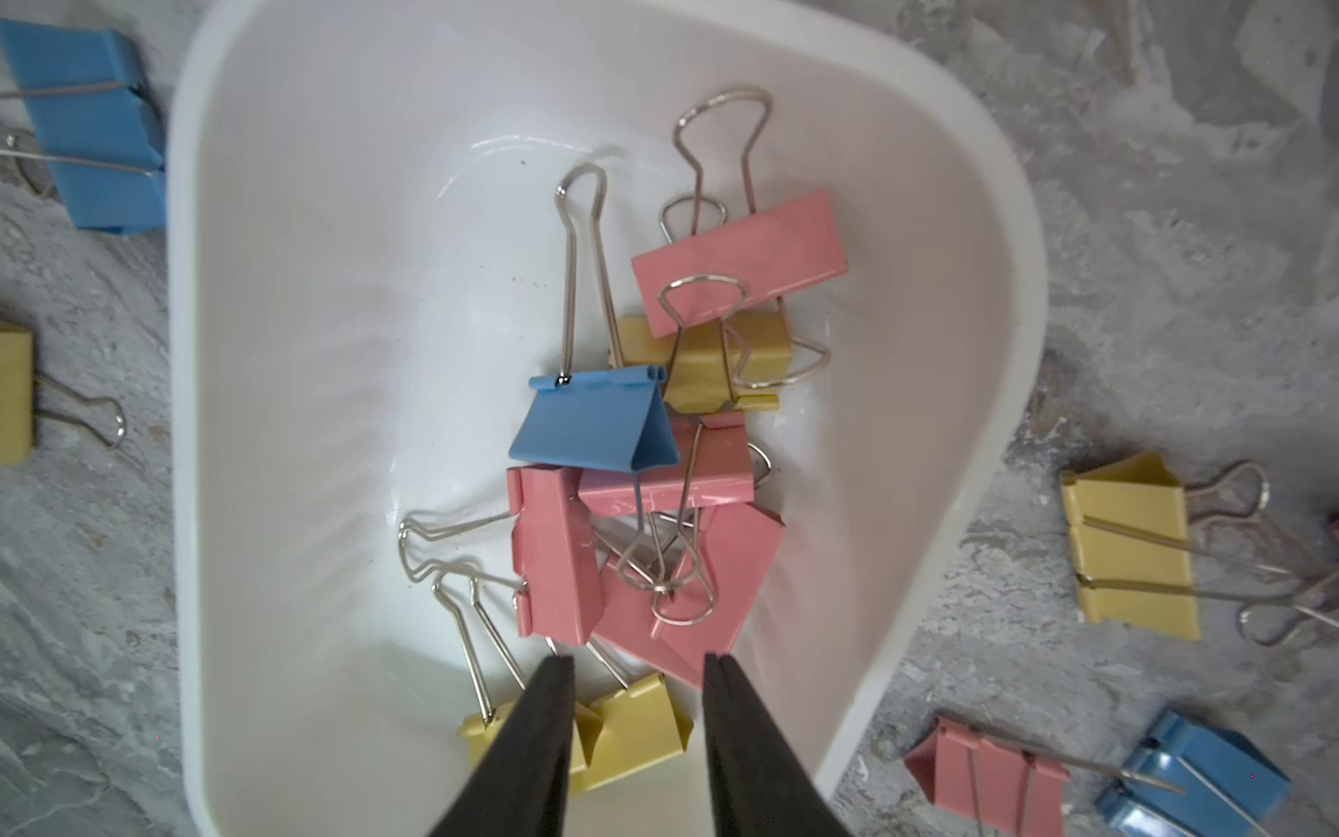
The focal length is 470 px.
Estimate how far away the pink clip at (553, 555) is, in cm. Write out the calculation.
Physical size ≈ 2.6 cm
Edge pixels: (512, 559), (594, 552)
Size in the image = √((594 - 512)² + (559 - 552)²) = 82 px
Depth = focal length × physical size / size in the image = 470 × 2.6 / 82 = 14.9 cm
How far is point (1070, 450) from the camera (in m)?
0.152
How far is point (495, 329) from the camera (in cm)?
15.2
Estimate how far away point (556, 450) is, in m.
0.130
